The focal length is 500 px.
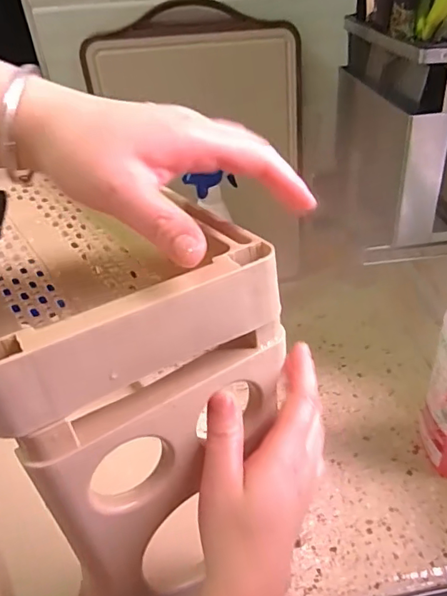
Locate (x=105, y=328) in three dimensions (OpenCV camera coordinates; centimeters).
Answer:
(-5.3, 1.5, 23.3)

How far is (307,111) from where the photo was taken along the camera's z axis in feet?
2.523

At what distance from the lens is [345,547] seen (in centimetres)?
49.0

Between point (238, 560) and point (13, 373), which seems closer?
point (13, 373)

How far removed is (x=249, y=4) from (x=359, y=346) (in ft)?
1.666

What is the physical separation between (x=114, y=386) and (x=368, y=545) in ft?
1.249

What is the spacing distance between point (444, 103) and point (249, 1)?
14.40 inches

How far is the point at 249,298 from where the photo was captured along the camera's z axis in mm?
268

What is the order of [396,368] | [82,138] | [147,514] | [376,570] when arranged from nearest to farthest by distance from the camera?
1. [82,138]
2. [147,514]
3. [376,570]
4. [396,368]

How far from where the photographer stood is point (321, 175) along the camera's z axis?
2.652 feet

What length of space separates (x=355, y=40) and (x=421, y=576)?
63.0 centimetres

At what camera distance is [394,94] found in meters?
0.568

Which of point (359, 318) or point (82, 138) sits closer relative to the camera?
point (82, 138)

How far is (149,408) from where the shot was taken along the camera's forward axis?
0.264 metres

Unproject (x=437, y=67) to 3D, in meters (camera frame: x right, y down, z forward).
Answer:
(0.205, -0.218, 0.482)

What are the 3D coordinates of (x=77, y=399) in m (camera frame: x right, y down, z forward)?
(-0.068, 0.049, 0.240)

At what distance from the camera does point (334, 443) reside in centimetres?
60.4

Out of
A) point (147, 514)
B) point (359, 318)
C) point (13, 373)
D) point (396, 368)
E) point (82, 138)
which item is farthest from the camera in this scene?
point (359, 318)

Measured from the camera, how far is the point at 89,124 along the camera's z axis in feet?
0.824

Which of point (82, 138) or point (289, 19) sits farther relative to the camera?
point (289, 19)

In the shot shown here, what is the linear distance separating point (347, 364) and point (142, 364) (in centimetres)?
51.9

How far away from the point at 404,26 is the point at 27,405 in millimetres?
511

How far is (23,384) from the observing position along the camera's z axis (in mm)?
223
